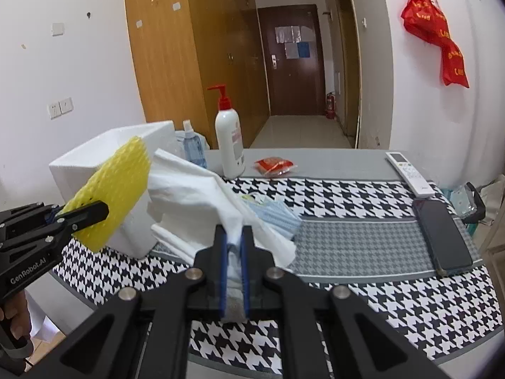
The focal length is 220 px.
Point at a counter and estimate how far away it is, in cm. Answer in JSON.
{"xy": [356, 238], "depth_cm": 26.1}
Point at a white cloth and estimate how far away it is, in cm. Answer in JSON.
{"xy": [197, 189], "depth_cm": 12.0}
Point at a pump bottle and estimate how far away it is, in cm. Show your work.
Position in the image: (230, 143)
Edge pixels: (220, 84), (236, 177)
Apparent size = sqrt((236 - 220)^2 + (177 - 84)^2) = 94 px
Real size: about 19.5 cm
Depth = focal length * real size / apparent size = 220 * 19.5 / 94 = 45.6 cm
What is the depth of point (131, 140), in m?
0.185
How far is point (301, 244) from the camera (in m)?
0.276
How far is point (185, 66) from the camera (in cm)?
137.5
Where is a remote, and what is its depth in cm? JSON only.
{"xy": [409, 173], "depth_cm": 33.7}
